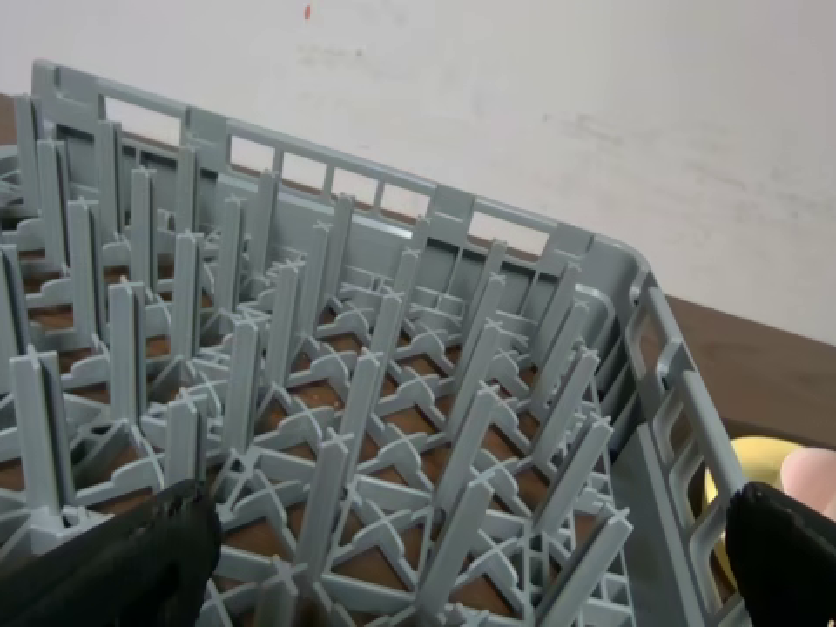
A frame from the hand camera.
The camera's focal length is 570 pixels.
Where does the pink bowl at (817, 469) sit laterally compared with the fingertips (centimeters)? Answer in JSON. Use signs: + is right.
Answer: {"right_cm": 23.2}
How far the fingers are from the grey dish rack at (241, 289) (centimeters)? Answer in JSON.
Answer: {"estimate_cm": 35.8}
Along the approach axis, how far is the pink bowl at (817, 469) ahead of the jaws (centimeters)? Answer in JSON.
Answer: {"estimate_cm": 21.8}
